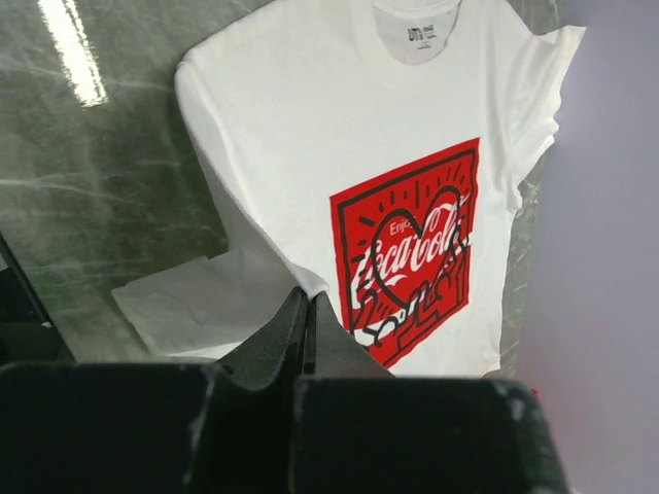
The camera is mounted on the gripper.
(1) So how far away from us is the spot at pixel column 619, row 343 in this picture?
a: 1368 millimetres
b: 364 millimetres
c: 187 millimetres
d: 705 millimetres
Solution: d
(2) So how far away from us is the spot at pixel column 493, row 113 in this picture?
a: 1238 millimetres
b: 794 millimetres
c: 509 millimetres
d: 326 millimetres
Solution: c
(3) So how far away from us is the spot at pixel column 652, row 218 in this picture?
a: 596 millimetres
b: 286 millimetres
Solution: a
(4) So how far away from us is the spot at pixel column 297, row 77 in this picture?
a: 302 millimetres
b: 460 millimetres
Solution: a
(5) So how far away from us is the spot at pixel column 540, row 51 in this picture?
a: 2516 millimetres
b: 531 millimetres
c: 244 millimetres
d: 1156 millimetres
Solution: b
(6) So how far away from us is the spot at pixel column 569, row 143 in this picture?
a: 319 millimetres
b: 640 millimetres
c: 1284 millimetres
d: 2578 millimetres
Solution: b
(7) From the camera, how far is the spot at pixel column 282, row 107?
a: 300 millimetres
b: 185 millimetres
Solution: a
